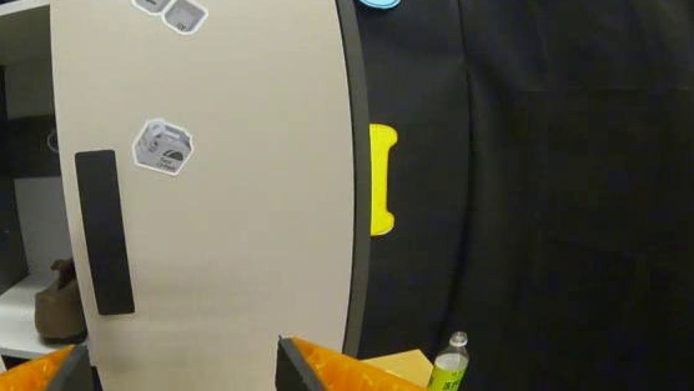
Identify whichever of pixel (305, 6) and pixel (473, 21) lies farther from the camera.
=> pixel (473, 21)
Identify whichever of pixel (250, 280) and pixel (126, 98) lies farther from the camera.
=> pixel (250, 280)
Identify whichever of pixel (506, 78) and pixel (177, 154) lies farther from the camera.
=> pixel (506, 78)
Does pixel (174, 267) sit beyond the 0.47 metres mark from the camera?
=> no
